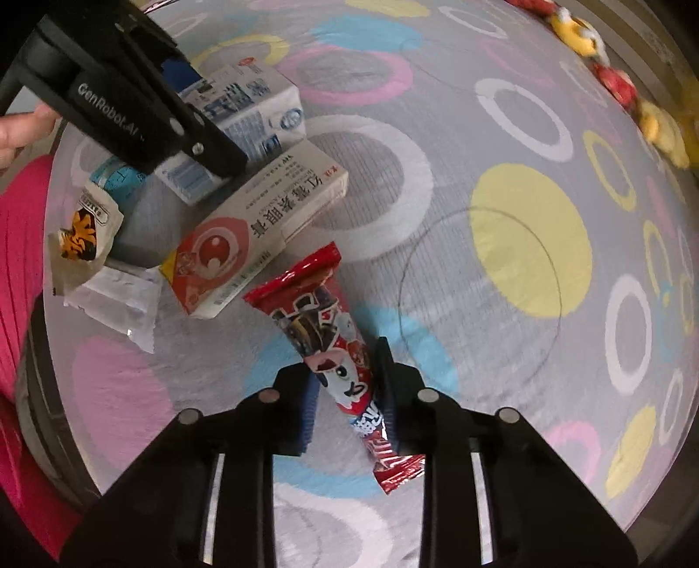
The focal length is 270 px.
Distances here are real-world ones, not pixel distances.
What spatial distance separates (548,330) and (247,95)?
213 mm

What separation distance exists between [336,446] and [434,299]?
88 millimetres

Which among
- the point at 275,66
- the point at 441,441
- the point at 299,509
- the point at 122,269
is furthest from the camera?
the point at 275,66

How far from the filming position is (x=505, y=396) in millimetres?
119

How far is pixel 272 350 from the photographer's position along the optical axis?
12.2cm

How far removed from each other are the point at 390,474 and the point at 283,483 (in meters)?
0.055

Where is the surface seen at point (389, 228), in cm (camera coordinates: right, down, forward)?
(2.1, -2.7, 13.6)

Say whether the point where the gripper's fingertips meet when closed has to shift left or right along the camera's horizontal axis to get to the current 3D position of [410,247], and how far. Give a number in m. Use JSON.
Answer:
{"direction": "right", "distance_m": 0.030}

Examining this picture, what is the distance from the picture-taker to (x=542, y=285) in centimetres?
13.2

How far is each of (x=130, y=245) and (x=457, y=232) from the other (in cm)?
20.0

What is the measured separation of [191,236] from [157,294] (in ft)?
0.157

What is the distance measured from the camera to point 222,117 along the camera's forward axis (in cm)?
10.5

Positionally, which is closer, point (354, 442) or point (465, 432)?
point (465, 432)

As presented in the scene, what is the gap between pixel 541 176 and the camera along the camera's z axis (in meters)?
0.149

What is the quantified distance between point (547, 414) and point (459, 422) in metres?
0.111

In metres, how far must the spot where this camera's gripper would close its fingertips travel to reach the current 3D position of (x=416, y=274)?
0.051

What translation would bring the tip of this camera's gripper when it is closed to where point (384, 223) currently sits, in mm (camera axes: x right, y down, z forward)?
(17, -66, 8)

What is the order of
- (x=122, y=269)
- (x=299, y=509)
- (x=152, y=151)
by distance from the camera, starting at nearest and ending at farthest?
(x=152, y=151), (x=299, y=509), (x=122, y=269)

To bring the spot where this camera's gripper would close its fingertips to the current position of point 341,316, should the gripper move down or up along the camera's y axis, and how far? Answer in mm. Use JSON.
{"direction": "up", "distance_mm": 24}

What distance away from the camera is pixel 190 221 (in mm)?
134

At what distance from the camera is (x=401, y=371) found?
0.094m

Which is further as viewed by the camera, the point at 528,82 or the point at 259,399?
the point at 528,82

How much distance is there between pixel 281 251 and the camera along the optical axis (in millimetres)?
133

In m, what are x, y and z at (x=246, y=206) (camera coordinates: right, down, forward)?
(-0.048, -0.034, 0.115)

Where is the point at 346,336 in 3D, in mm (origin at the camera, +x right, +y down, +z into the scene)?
(-1, 19, 91)

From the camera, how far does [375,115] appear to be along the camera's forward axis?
6.01 inches
